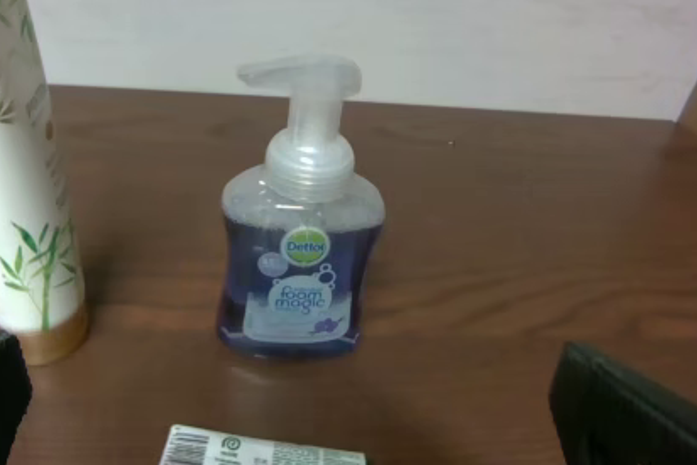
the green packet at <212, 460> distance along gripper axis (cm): 8
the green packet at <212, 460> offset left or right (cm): left 3
